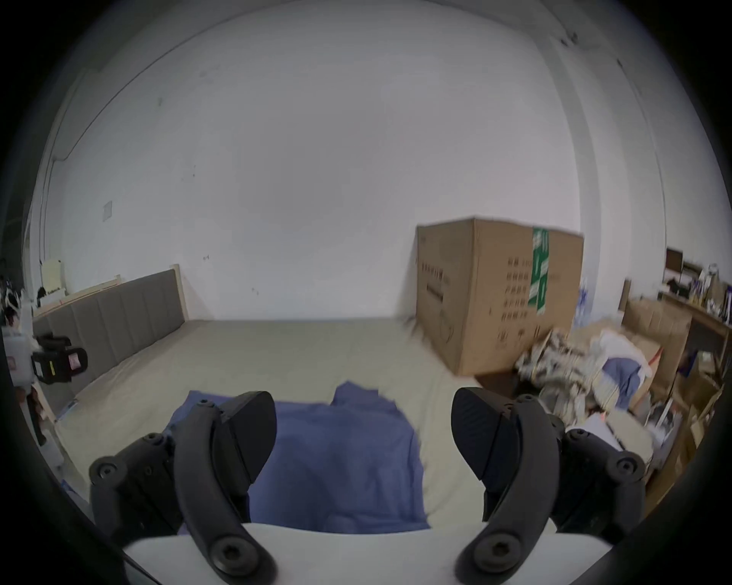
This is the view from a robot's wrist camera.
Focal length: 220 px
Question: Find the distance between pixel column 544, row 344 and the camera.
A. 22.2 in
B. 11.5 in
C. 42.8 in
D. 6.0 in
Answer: A

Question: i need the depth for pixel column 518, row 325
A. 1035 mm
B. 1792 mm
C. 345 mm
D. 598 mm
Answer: D

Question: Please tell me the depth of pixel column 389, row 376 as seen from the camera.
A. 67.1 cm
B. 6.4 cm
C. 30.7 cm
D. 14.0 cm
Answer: A

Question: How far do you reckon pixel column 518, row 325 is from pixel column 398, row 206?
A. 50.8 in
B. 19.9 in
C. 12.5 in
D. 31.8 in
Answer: D

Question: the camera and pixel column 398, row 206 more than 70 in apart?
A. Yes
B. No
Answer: B

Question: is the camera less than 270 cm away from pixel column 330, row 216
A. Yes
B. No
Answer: A

